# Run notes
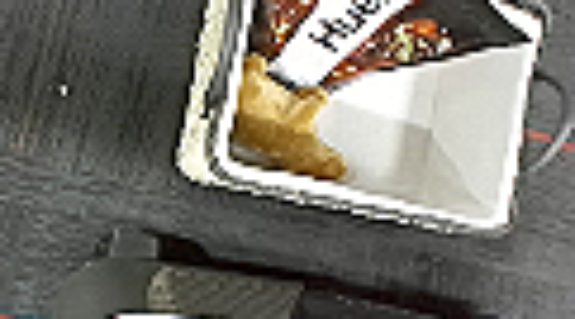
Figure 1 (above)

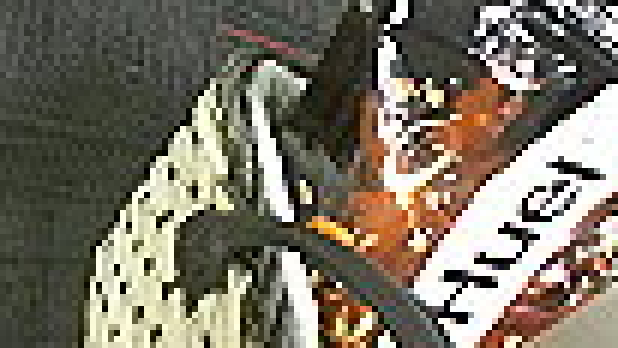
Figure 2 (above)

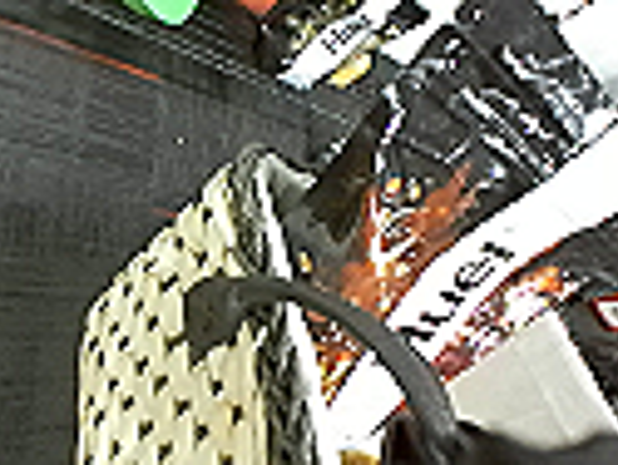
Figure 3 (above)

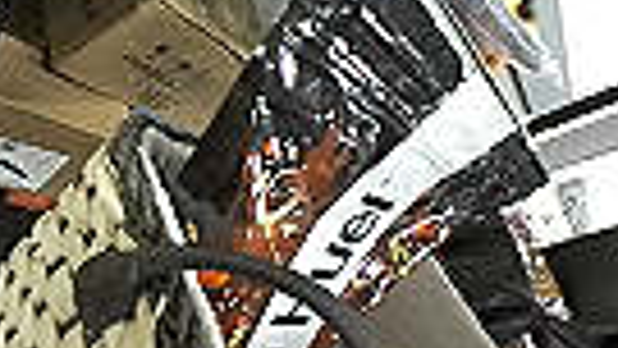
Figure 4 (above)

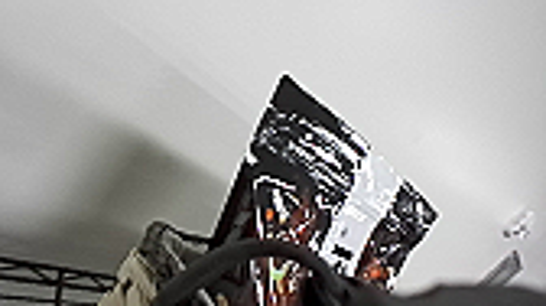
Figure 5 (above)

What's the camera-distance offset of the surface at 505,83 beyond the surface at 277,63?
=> 28.2 cm
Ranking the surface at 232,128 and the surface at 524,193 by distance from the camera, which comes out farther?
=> the surface at 524,193
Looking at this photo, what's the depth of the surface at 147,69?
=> 31.2 cm
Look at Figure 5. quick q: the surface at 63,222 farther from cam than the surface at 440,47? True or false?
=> false
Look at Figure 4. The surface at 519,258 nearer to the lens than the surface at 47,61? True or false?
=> false
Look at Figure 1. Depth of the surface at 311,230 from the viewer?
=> 62.5 cm
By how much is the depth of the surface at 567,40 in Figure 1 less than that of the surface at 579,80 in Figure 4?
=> 62.1 cm
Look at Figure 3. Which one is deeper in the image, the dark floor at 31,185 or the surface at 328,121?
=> the surface at 328,121
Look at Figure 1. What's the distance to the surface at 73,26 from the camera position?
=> 51.9 cm
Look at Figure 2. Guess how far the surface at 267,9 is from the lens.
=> 73.3 cm
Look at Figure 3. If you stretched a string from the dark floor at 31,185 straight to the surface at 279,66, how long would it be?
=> 46.5 cm
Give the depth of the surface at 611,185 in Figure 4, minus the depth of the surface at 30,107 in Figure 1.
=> 213.2 cm
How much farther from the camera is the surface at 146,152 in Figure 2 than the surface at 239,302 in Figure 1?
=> 24.0 cm
